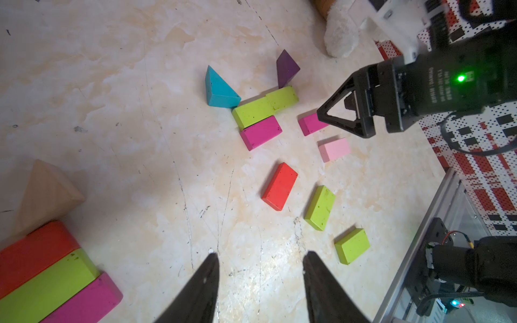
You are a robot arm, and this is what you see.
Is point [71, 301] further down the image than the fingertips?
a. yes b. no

a.

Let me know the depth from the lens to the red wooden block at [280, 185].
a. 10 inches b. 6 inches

a.

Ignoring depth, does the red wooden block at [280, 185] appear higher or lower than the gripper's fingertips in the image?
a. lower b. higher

b.

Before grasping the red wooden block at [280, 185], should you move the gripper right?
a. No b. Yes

b.

